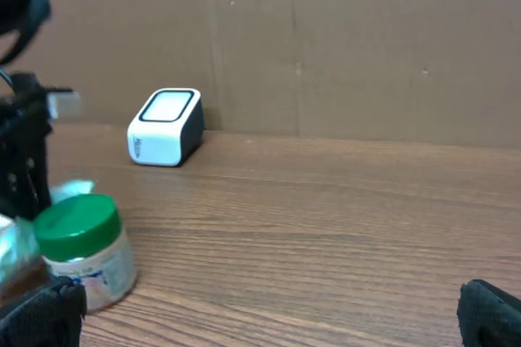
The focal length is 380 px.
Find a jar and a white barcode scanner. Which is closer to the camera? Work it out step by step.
Jar: at (78, 229), depth ≈ 29.9 cm
White barcode scanner: at (167, 126), depth ≈ 55.8 cm
Depths: 29.9 < 55.8
Closer: jar
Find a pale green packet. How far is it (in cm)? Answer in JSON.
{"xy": [14, 254], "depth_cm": 32.9}
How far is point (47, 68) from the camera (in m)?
0.78
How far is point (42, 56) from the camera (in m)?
0.77
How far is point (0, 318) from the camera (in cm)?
6.7
